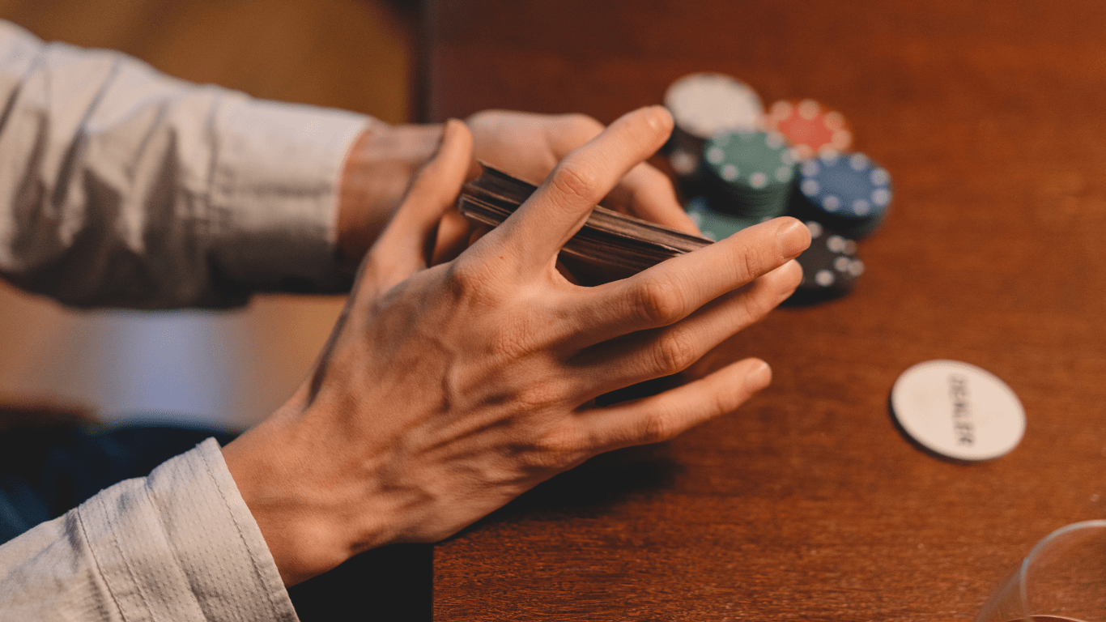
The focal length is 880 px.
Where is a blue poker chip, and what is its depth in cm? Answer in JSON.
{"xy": [844, 192], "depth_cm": 37.2}
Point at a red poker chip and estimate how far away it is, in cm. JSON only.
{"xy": [810, 126], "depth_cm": 41.6}
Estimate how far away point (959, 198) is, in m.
0.394
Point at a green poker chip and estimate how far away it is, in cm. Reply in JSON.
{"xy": [749, 172], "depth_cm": 36.9}
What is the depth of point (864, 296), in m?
0.358
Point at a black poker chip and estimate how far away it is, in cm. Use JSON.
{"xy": [827, 267], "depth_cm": 35.1}
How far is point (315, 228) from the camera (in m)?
0.372
